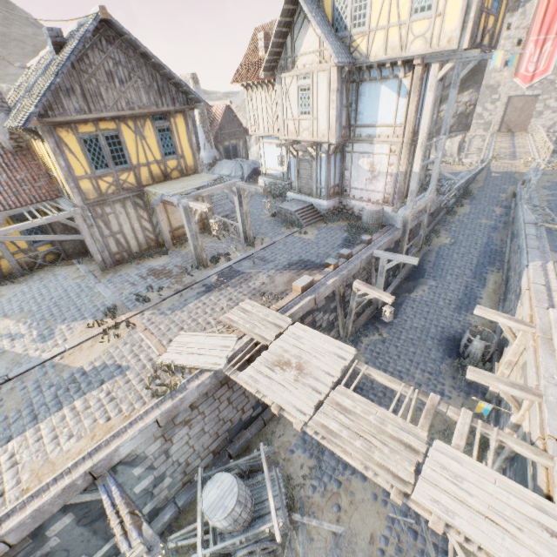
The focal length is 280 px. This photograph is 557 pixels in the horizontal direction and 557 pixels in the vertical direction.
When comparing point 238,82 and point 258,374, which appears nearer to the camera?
point 258,374

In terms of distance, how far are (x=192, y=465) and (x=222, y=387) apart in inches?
87.9

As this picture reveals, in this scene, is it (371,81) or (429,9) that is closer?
(429,9)

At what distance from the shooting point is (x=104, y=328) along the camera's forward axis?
9141 millimetres

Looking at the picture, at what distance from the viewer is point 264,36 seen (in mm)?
16281

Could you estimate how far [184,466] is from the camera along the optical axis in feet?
25.0

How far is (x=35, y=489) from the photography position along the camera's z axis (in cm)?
537

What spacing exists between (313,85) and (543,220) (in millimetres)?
12668

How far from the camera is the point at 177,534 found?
275 inches

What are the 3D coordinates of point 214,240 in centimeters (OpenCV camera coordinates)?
(-336, -199, 1463)

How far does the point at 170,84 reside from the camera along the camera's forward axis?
1189 centimetres

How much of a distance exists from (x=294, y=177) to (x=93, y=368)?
13830 millimetres

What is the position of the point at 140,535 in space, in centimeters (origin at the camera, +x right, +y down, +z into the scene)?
(-245, 457, 495)

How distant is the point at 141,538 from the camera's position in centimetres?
500

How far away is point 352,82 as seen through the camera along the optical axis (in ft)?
41.9

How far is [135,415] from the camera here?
21.6ft

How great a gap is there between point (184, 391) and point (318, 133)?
1307 centimetres

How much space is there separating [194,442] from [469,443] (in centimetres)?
820

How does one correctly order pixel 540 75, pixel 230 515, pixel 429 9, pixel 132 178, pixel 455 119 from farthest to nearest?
1. pixel 455 119
2. pixel 540 75
3. pixel 132 178
4. pixel 429 9
5. pixel 230 515

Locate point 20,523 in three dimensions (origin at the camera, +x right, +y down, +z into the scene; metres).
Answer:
(-4.62, 4.39, 4.99)

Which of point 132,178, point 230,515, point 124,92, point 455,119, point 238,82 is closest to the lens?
point 230,515

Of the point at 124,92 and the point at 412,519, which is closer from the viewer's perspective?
the point at 412,519

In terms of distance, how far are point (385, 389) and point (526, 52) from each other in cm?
4325
